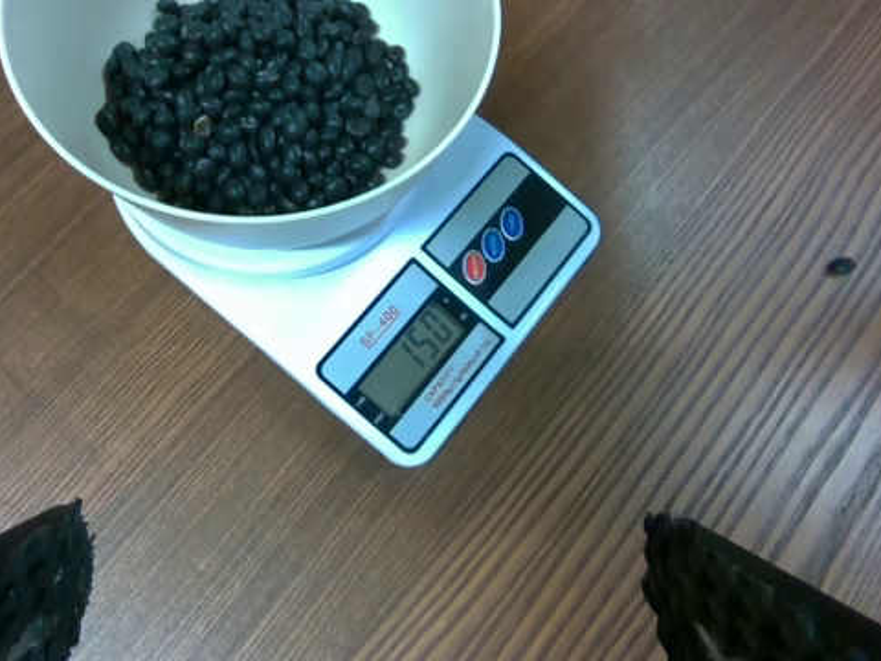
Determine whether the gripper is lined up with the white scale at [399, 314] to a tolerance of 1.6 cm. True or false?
False.
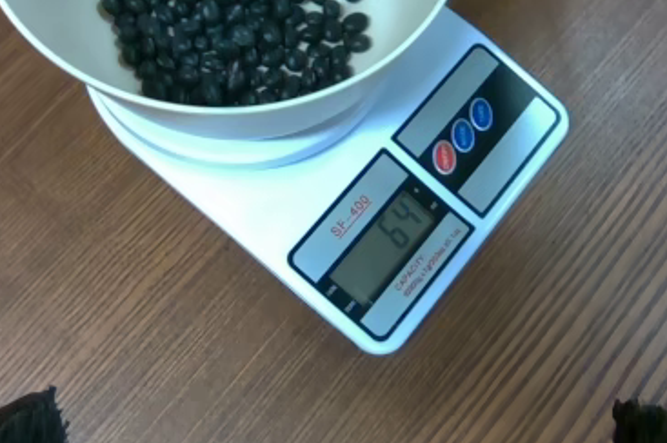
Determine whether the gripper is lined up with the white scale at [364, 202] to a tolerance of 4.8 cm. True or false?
True.
